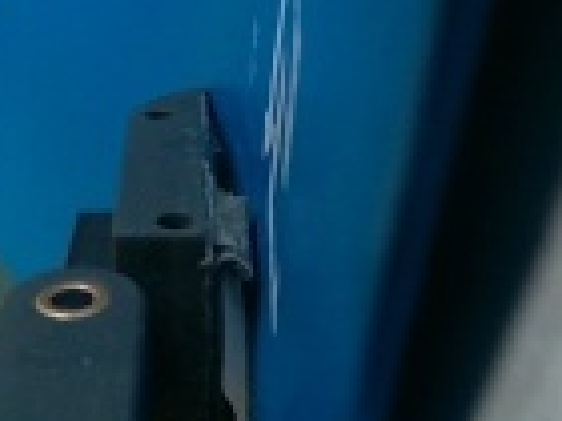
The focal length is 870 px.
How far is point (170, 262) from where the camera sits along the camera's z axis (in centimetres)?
8.1

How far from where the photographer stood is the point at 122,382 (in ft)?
0.214

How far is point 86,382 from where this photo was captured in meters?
0.065

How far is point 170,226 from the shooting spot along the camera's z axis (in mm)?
85

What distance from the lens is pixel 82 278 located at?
0.078 meters

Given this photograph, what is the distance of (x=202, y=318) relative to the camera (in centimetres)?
8.3
